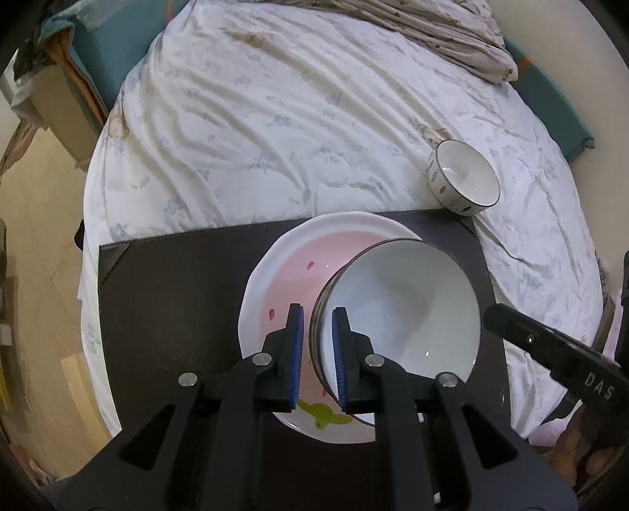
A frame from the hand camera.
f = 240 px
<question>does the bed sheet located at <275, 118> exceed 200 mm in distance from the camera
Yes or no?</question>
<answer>Yes.</answer>
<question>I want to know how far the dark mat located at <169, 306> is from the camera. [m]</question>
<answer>The camera is 0.192 m from the dark mat located at <169, 306>.</answer>
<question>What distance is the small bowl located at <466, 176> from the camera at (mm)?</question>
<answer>Close to 323 mm.</answer>
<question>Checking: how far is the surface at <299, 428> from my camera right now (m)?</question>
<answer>It's about 0.145 m away.</answer>
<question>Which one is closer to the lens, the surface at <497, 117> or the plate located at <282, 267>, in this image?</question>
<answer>The plate located at <282, 267> is closer to the camera.</answer>
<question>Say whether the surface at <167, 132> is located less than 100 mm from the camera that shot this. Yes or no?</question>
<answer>No.</answer>
